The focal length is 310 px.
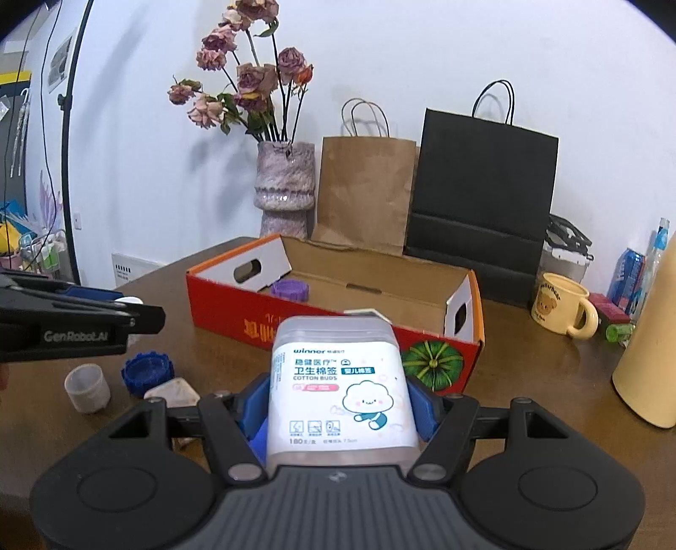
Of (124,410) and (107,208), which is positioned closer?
(124,410)

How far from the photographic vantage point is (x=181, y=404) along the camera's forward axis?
0.689 ft

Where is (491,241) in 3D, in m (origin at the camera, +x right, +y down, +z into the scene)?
(0.274, -0.115, 0.513)

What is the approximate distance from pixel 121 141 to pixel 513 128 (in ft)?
4.120

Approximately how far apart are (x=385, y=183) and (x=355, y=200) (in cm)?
7.2

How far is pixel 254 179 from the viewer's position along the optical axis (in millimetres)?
756

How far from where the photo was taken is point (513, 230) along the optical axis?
489 mm

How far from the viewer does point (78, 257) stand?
1.243 m

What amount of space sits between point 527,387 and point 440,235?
0.325 meters

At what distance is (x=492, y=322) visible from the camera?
461 mm

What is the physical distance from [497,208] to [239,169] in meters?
0.641

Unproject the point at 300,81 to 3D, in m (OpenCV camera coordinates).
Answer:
(-0.062, -0.357, 0.407)

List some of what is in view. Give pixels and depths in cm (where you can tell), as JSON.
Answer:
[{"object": "dark blue ridged cap", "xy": [148, 372], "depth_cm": 26.2}, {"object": "clear cotton-bud box", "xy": [338, 381]}, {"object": "small frosted cup", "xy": [87, 387]}]

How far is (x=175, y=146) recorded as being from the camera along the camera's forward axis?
79.5cm

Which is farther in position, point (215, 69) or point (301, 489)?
point (215, 69)

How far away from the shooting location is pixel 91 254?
1.177 meters

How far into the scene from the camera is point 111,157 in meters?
0.907

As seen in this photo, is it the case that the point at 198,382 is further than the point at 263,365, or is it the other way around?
the point at 263,365
